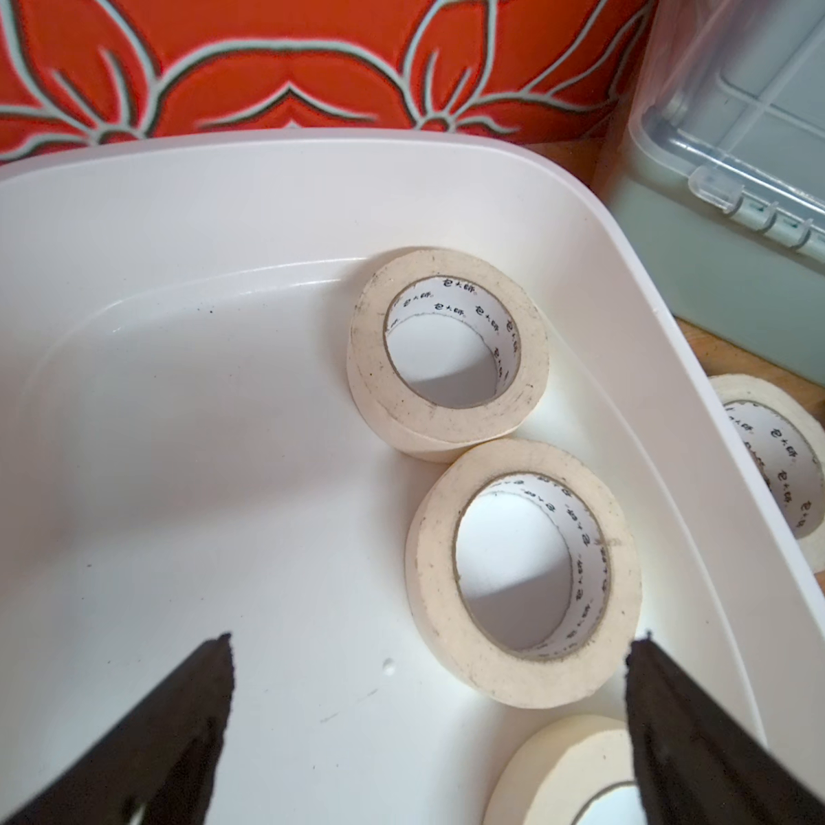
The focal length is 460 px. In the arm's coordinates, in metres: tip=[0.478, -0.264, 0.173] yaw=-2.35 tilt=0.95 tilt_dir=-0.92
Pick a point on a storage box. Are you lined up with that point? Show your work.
Storage box: pixel (183, 214)
Going straight down, the gripper lands at: (362, 652)
Gap right in the image ≈ -0.106 m
Gap up in the image ≈ 0.185 m
Image right, in the arm's axes = (cos(yaw), sin(yaw)) = (cos(-2.35), sin(-2.35)) = (-0.703, -0.711)
Image up, in the arm's axes = (-sin(yaw), cos(yaw)) = (0.711, -0.703)
Move = gap right * image right + gap up * image up = -0.106 * (-0.703, -0.711) + 0.185 * (0.711, -0.703) = (0.206, -0.055) m
New position = tip + move = (0.478, -0.264) + (0.206, -0.055) = (0.684, -0.319) m
Distance to move = sqrt(0.206^2 + (-0.055)^2) = 0.213 m
Lined up (within 0.02 m)? 0.213 >= 0.02, so no
